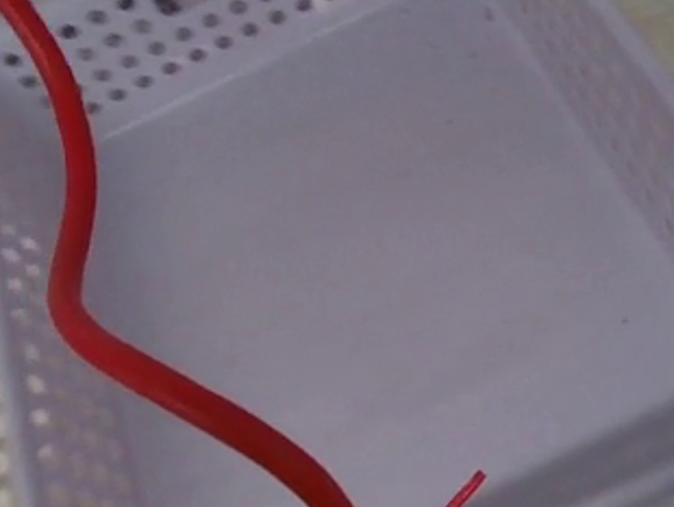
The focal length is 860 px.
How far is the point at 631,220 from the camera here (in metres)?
0.350

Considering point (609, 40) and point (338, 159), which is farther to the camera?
point (338, 159)

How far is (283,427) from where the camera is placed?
351 millimetres

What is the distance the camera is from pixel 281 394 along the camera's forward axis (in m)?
0.358

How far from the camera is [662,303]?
33.1cm

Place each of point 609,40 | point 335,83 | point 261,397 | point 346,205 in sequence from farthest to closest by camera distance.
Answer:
point 335,83, point 346,205, point 261,397, point 609,40

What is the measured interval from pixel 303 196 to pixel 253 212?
0.025 metres

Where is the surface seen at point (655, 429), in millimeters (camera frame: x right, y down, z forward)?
(118, 65, 310)

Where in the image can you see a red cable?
(77, 236)

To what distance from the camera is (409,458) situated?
0.331m

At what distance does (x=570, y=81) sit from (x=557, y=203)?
0.176ft

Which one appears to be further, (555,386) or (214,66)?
(214,66)

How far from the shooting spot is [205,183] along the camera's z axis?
0.418 m

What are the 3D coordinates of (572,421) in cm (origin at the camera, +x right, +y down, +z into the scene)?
(9.0, 6.4, 32.0)

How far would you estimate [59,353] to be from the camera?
34.4cm

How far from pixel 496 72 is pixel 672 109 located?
0.444ft

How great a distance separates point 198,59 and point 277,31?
42mm

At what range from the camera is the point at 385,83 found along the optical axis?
16.44 inches
